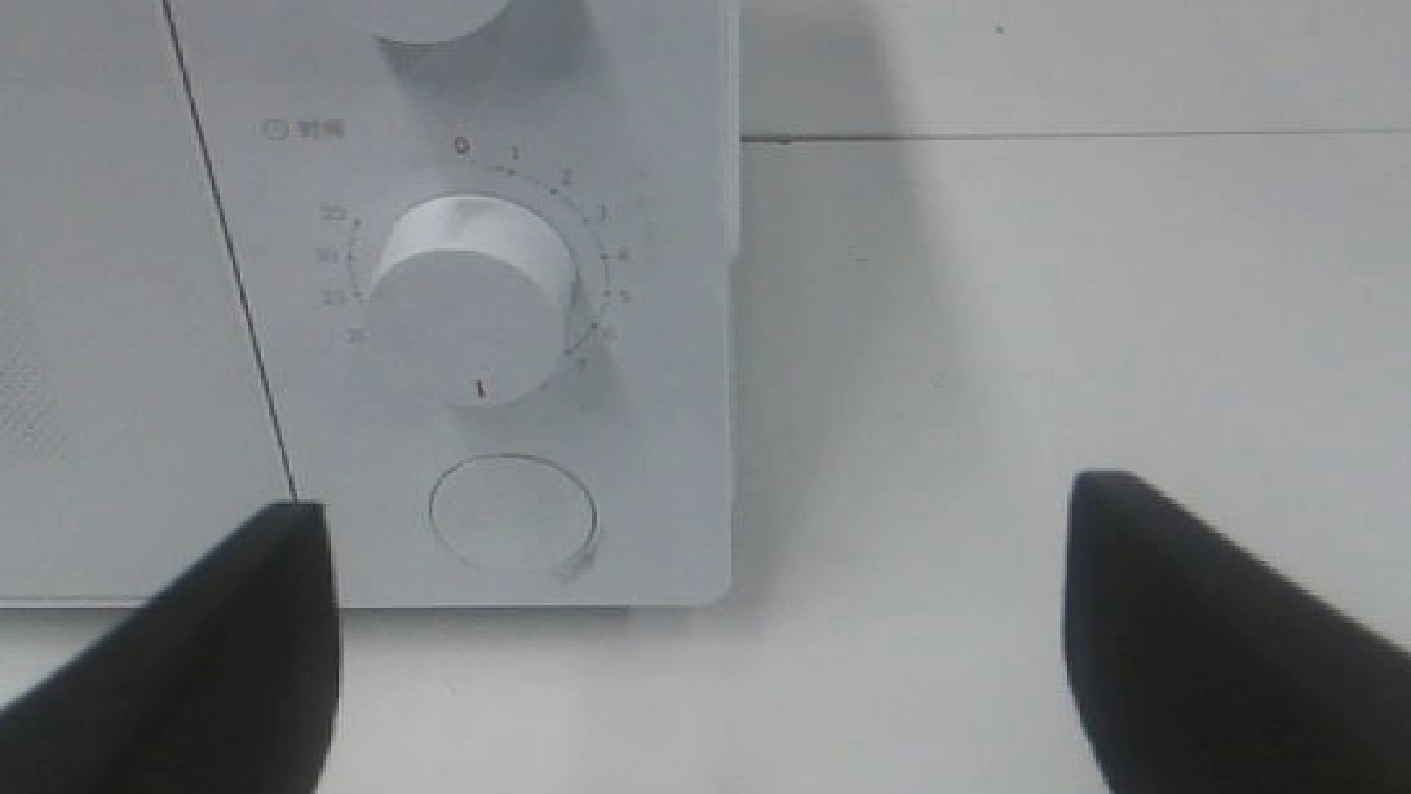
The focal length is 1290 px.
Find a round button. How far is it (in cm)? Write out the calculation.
Pixel: (507, 513)
Edge pixels: (429, 502), (596, 522)
Size in pixels = sqrt((596 - 429)^2 + (522 - 502)^2) = 168 px
Real size: about 3.6 cm
Distance from the camera = focal length * real size / size in pixels = 1290 * 3.6 / 168 = 27.6 cm
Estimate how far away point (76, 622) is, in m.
0.313
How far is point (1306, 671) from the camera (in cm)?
8.3
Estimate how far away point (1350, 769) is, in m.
0.076
